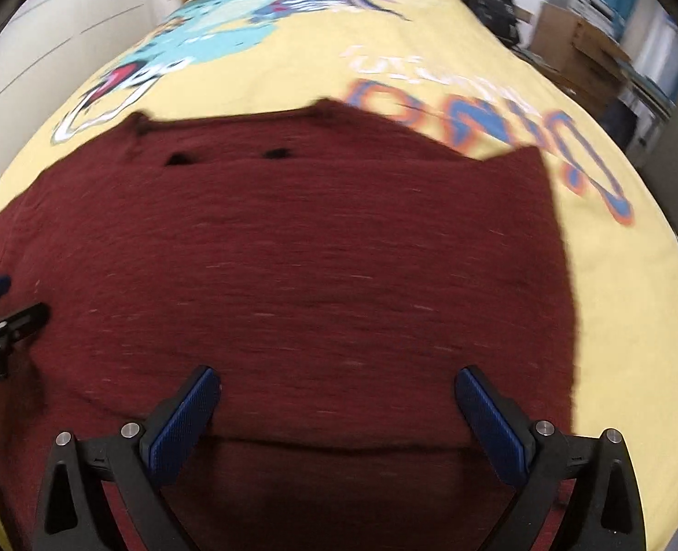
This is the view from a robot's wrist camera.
camera depth of the point at (395, 192): 14.1 cm.
depth of the point at (207, 346): 10.4 cm.
camera depth of the point at (306, 412): 9.4 cm.
camera-to-point at (221, 353) distance: 10.3 cm.
lens-to-point at (343, 400) distance: 9.6 cm.
